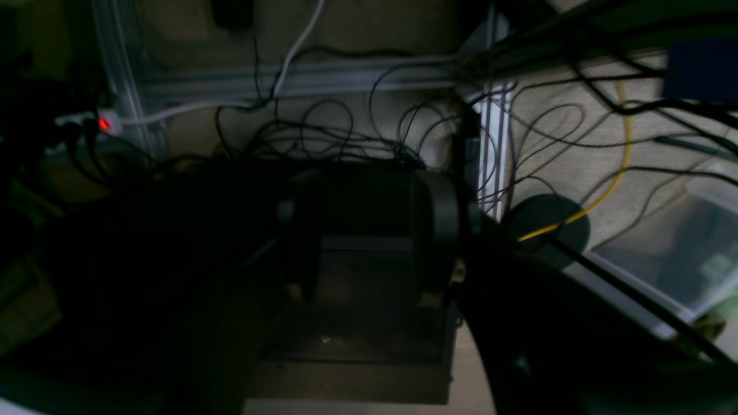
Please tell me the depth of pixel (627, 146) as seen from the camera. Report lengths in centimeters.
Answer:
around 43.6 cm
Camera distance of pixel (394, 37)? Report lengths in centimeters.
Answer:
around 35.6 cm
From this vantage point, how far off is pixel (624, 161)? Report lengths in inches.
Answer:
around 17.3 in
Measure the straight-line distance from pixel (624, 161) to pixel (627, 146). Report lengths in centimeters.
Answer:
around 2.1 cm
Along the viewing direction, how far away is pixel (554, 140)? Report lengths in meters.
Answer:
around 0.425 m
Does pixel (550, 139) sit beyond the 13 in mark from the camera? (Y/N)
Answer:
Y
